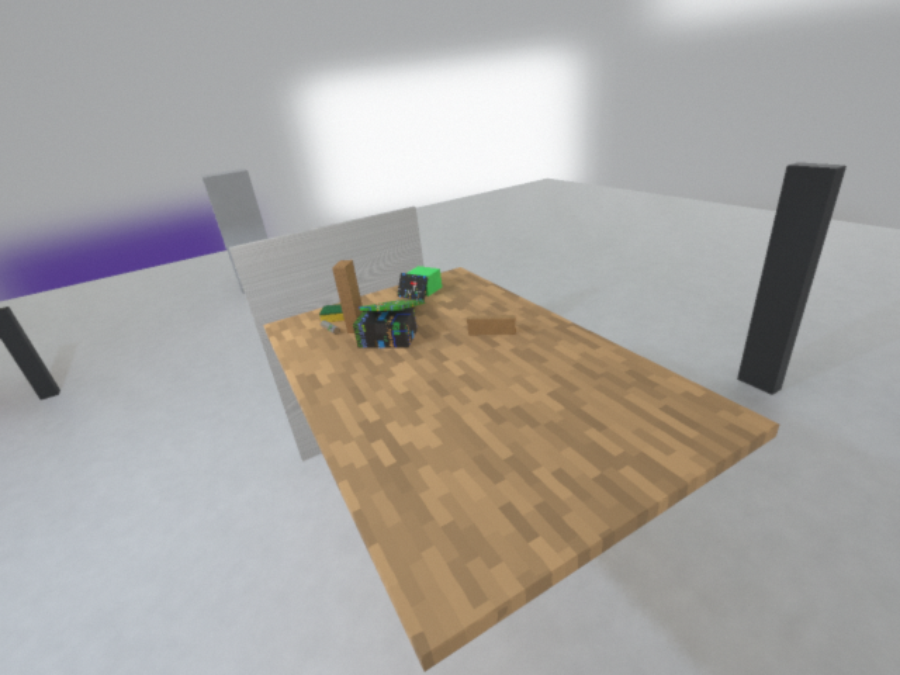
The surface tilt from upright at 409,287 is 29°.
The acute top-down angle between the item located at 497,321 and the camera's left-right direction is 9°.
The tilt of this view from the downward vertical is 62°.
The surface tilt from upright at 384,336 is 0°.
